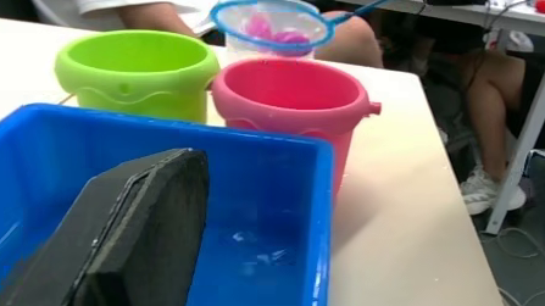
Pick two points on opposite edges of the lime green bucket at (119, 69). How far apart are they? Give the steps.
Real size ≈ 10.5 cm
Edges: (56, 61), (210, 81)
Size in the image = √((210 - 56)² + (81 - 61)²) = 155 px
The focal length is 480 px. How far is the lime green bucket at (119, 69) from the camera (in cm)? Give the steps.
Depth = focal length × real size / size in the image = 480 × 10.5 / 155 = 32.5 cm
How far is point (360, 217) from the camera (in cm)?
37.2
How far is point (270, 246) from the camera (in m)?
0.308
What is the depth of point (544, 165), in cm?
9.2
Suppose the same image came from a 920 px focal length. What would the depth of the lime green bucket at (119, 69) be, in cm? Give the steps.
Depth = focal length × real size / size in the image = 920 × 10.5 / 155 = 62.3 cm
